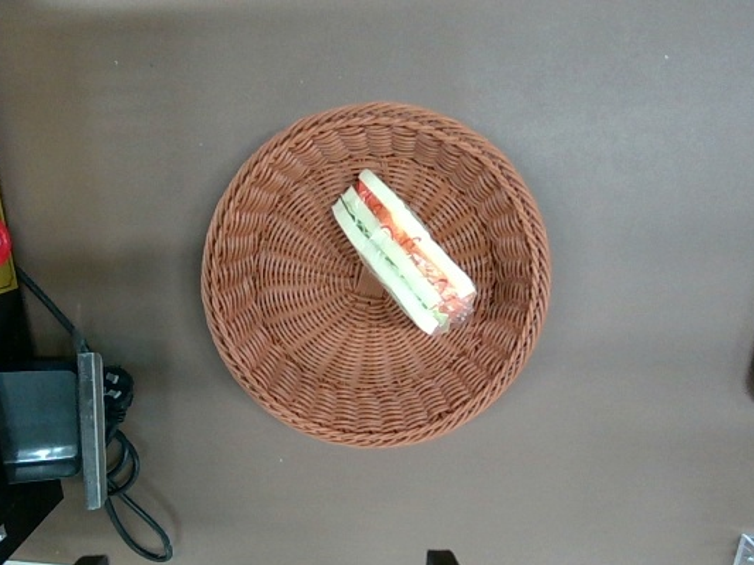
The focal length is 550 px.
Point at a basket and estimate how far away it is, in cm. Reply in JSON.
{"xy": [309, 333], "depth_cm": 51.9}
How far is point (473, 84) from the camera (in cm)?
46.8
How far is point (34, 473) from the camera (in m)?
0.503
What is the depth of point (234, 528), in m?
0.604
